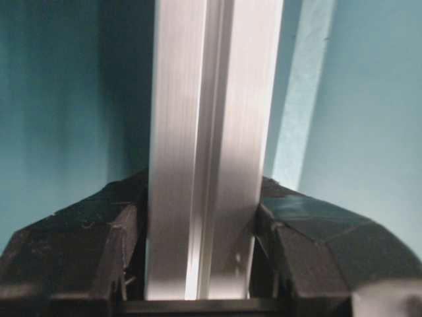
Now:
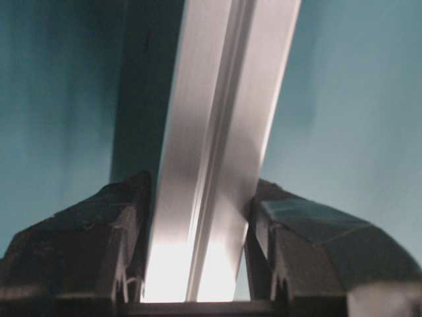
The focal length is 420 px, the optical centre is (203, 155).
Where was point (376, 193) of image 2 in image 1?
out of view
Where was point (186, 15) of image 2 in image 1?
out of view
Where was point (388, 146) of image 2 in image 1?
out of view
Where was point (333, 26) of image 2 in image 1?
out of view
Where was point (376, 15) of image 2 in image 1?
out of view
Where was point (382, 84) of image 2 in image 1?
out of view
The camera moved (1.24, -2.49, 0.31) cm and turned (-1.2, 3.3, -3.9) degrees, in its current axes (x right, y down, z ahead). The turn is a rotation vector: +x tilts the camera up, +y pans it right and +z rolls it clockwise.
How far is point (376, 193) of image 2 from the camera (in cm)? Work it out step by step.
In image 1: out of view, so can't triangulate
Depth ≈ 16.9 cm
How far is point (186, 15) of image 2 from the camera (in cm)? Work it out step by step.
In image 1: out of view, so can't triangulate
Depth ≈ 10.4 cm
